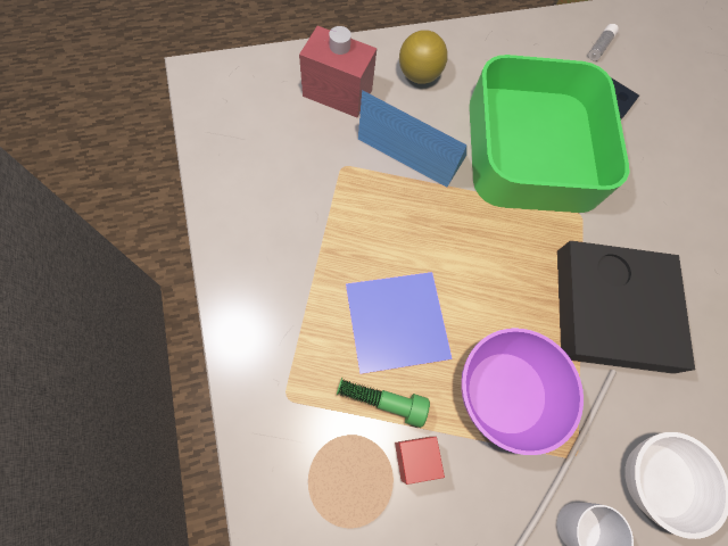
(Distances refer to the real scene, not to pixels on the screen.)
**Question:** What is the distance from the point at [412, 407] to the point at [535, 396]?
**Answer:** 14 cm

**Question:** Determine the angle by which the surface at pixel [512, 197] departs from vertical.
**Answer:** 0 deg

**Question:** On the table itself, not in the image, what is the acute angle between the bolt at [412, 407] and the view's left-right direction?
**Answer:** 17 deg

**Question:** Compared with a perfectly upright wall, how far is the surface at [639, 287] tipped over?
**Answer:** 90 deg

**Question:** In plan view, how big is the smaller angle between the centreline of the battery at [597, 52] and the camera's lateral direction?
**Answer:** 55 deg

